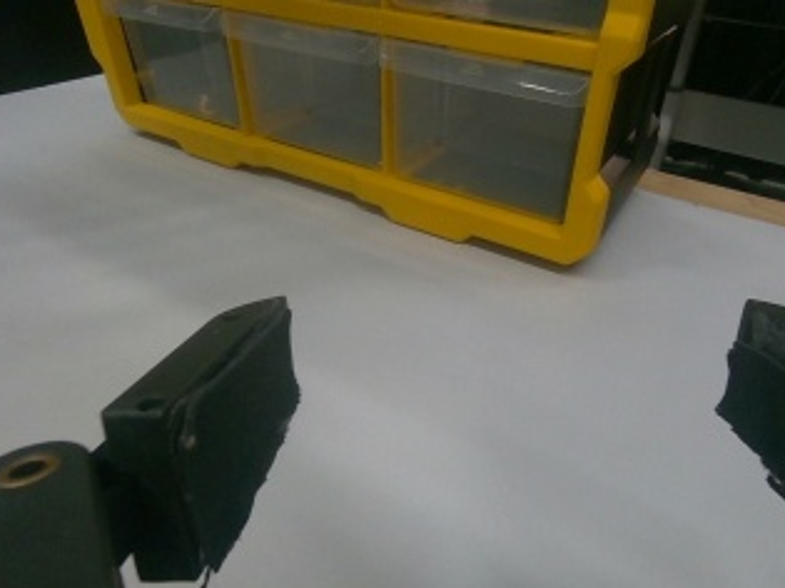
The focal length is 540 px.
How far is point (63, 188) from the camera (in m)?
0.36
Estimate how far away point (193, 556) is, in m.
0.07
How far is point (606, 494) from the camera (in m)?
0.19
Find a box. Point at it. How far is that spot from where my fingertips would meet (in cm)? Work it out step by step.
Where the fingertips would meet: pixel (497, 330), depth ≈ 11.2 cm
Box: pixel (487, 110), depth ≈ 28.7 cm
Forward = object depth - fingertip depth = 28.7 - 11.2 = 17.5 cm
Right of the fingertips ≈ 0.8 cm
Down from the fingertips ≈ -10.6 cm
Distance = √(forward² + right² + down²) = √(17.5² + 0.8² + (-10.6)²) = 20.5 cm
